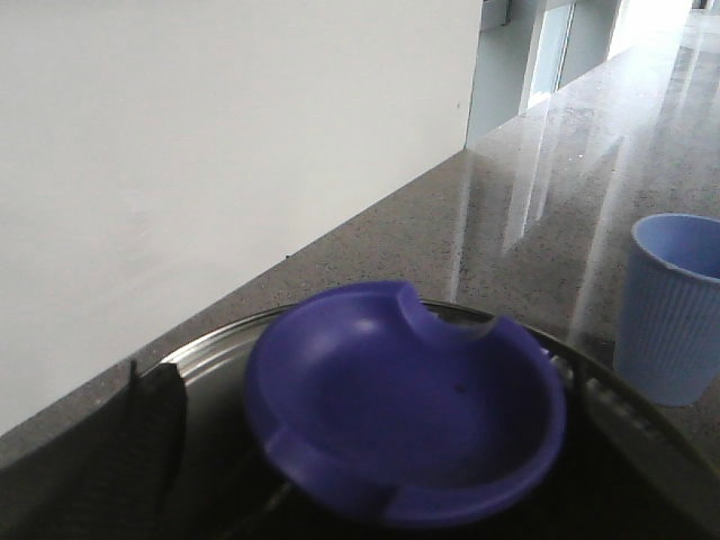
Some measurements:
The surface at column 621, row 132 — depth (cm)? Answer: Close to 83.4cm.
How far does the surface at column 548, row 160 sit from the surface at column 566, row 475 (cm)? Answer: Best guess: 70.0cm.
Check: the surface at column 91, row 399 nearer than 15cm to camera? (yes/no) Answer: no
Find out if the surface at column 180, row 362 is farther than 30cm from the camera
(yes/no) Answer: no
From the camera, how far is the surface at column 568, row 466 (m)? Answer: Looks like 0.085m.
